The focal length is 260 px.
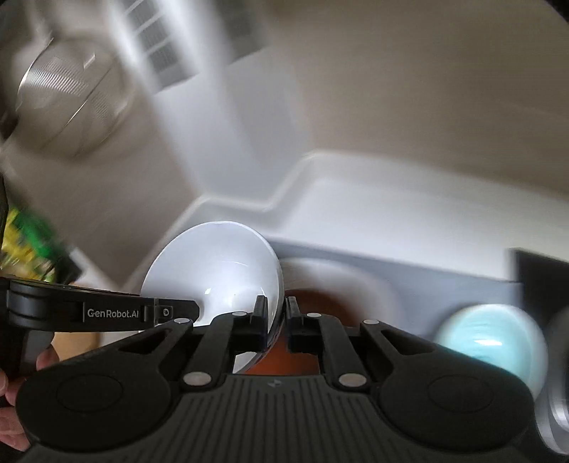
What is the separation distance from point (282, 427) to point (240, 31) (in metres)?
0.381

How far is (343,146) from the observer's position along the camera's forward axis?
413 millimetres

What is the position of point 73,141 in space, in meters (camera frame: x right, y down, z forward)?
(-0.247, -0.120, 0.239)

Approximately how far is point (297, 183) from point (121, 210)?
0.289 meters

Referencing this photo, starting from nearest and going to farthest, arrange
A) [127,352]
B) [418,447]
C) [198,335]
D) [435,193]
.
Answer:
[418,447] → [127,352] → [198,335] → [435,193]

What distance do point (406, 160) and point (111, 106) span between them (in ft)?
1.401

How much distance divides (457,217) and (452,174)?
0.217 feet

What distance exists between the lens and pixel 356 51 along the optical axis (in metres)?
0.275

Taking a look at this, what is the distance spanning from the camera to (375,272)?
1.030ft

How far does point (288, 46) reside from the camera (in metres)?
0.312

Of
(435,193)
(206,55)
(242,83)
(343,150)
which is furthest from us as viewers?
(343,150)

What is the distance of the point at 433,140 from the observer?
0.318 m

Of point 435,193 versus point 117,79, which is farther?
point 435,193

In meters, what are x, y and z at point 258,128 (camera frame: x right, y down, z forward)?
(-0.023, -0.154, 0.345)

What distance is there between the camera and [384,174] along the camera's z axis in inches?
15.73

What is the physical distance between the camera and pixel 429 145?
32.6 cm

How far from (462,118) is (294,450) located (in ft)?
1.294

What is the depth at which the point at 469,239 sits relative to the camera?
30.3 cm

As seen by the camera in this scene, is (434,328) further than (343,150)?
No

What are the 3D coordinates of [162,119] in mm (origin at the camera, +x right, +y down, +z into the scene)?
(-170, -182, 346)

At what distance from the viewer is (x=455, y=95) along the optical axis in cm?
24.8

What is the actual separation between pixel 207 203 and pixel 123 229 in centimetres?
15.7

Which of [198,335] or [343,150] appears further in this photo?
[343,150]
